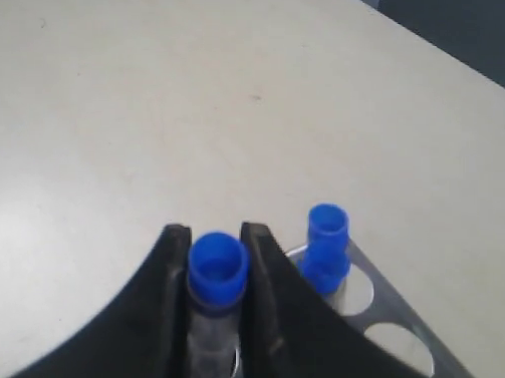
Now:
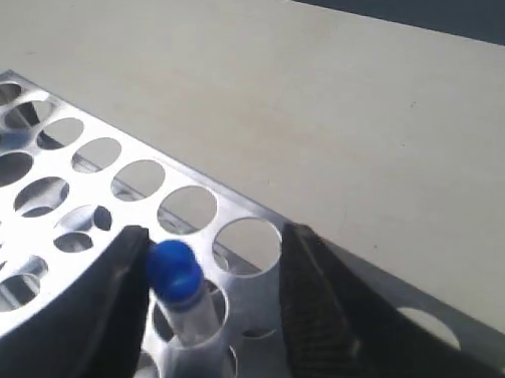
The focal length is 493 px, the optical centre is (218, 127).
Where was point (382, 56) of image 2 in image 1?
out of view
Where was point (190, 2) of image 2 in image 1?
[450, 93]
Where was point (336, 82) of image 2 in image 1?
out of view
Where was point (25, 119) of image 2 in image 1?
hidden
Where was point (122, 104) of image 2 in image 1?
[373, 231]
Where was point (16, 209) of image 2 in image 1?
out of view
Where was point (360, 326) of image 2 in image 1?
on the gripper
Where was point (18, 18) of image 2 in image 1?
[239, 38]
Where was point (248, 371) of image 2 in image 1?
out of view
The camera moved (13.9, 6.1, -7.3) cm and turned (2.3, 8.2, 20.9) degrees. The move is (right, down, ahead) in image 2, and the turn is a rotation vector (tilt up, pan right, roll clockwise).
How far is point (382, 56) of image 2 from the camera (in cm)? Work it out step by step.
In image 1: out of view, so can't triangulate
Estimated depth ≈ 37.8 cm
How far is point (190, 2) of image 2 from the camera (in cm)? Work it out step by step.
In image 1: (450, 93)
Lens distortion: small
With the camera's turn undone = (450, 93) rotated by (-2.3, -8.2, -20.9) degrees = (347, 50)
Parallax in x = 347 − 190 = 157 px
Pixels from centre = 347 − 218 = 129 px
Depth = (focal length × move right − pixels from centre × move ahead) / parallax = (493 × 13.9 − 129 × (-7.3)) / 157 = (6852.7 − (-941.7)) / 157 = 7794.4 / 157 = 49.6 cm
